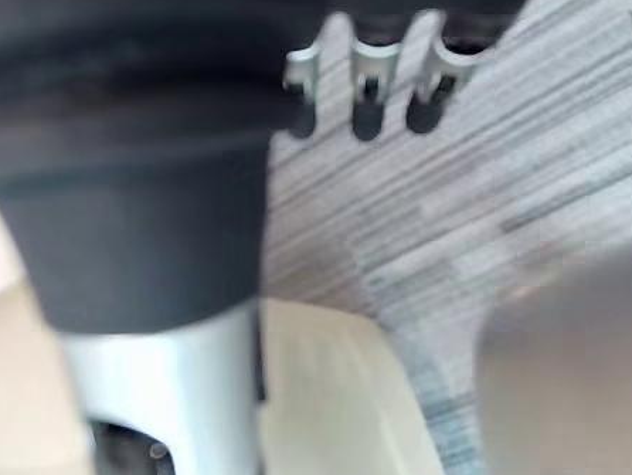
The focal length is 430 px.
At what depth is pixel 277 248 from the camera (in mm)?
656

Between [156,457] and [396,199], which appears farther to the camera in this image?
[396,199]

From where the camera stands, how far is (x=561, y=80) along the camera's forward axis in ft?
1.706

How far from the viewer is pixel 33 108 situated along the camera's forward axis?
0.047 m

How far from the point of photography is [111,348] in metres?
0.057

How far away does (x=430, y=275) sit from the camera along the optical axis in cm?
54.3

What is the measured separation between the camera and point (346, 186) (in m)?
0.626

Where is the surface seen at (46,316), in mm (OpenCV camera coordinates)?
(-38, 11, 58)

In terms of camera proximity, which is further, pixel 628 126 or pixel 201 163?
pixel 628 126

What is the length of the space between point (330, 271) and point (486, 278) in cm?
20.3

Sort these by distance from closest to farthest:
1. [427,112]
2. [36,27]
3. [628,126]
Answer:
1. [36,27]
2. [427,112]
3. [628,126]

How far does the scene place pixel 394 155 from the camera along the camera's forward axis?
0.601 meters

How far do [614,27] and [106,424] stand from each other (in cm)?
64.0

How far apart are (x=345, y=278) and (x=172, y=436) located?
0.537 meters

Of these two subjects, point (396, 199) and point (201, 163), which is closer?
point (201, 163)

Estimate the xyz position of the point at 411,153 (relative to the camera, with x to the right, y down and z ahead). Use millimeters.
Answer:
(131, -115, 590)

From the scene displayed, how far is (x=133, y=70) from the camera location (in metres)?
0.048

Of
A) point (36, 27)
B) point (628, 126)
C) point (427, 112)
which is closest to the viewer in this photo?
point (36, 27)

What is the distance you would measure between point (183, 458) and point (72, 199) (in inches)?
1.53

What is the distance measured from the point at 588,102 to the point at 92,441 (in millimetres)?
591

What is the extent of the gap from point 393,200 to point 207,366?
54.6cm

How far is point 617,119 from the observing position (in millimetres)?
484

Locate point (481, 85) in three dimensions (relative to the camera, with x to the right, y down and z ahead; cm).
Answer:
(21.6, -19.9, 56.5)
